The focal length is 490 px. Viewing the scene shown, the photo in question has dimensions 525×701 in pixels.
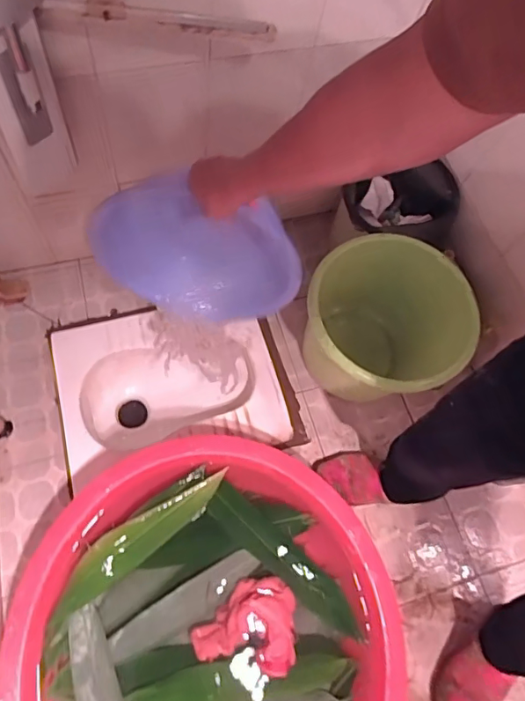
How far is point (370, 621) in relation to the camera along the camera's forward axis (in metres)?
1.06

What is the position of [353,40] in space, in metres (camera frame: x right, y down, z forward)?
(0.166, -0.569, 0.826)

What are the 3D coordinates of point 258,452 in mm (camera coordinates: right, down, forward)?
(-12, 195, 1049)

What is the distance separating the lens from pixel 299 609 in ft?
3.44

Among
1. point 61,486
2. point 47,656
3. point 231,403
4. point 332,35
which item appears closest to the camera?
point 332,35

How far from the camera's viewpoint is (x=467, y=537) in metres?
1.24

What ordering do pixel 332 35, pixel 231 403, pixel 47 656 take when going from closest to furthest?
pixel 332 35, pixel 47 656, pixel 231 403

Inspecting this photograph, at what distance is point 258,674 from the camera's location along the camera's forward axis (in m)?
0.98

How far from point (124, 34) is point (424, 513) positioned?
46.59 inches

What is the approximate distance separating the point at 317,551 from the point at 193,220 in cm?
72.2

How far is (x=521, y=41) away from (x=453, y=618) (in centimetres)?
119.8

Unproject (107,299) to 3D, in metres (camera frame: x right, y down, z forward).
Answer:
(-0.402, -0.140, 1.231)

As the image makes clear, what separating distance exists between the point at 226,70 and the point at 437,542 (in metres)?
1.12

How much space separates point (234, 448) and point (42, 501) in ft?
1.44

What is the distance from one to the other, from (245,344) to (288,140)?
2.786ft

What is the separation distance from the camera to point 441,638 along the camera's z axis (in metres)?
1.14

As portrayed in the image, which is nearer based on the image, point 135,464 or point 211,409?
point 135,464

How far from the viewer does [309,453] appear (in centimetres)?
122.2

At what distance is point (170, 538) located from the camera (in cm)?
103.0

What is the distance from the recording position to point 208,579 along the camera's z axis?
1.03 m

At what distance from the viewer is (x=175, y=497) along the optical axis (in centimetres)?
103.9

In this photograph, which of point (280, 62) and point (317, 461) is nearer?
point (280, 62)

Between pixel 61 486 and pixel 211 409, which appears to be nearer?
pixel 61 486
